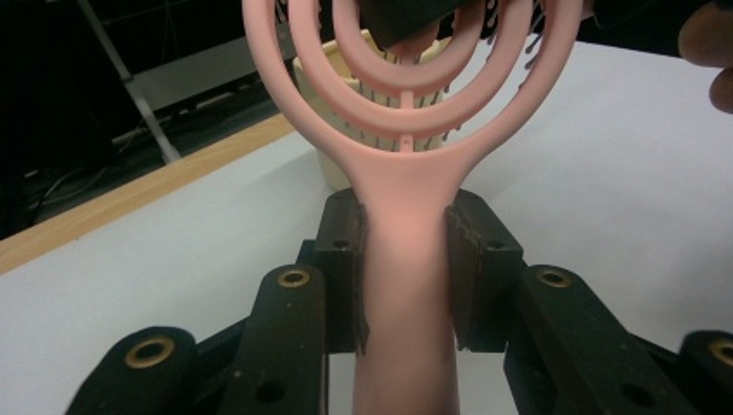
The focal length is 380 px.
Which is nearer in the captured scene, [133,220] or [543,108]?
[133,220]

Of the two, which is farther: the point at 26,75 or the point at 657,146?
the point at 26,75

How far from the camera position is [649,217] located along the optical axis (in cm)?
25.7

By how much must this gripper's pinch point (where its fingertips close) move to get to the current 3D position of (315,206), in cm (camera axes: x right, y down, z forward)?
(-5.3, -0.9, 20.2)

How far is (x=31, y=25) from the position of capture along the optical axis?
3.818 ft

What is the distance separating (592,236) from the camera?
251mm

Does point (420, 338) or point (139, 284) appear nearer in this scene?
point (420, 338)

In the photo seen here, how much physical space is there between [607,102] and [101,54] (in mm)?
1622

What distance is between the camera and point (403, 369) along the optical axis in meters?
0.08

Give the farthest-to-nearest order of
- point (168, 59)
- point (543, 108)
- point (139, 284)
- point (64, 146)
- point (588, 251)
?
1. point (168, 59)
2. point (64, 146)
3. point (543, 108)
4. point (139, 284)
5. point (588, 251)

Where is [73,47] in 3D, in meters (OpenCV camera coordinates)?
(-1.022, -0.560, 1.298)

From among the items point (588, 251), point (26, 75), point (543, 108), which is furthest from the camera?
point (26, 75)

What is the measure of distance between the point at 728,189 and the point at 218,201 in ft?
1.31

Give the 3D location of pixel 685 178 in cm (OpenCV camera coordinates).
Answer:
(23.9, -2.2, 27.9)

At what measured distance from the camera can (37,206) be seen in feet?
5.04

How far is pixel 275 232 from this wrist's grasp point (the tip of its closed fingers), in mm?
203

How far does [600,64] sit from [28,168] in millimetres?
2072

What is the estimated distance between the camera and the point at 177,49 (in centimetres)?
161.8

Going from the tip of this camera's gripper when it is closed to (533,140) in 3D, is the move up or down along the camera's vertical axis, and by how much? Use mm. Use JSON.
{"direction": "up", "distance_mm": 69}

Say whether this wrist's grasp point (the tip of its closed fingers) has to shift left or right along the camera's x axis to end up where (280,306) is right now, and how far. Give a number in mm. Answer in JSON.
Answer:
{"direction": "left", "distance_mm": 24}

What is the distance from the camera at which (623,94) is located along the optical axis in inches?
14.95

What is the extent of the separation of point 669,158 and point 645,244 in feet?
0.35

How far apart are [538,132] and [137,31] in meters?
1.71

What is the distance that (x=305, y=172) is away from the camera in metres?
0.36

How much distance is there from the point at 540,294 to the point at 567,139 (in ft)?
1.04

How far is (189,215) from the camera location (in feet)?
1.09

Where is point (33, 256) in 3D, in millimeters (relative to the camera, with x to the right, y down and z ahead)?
(-311, 46, 348)
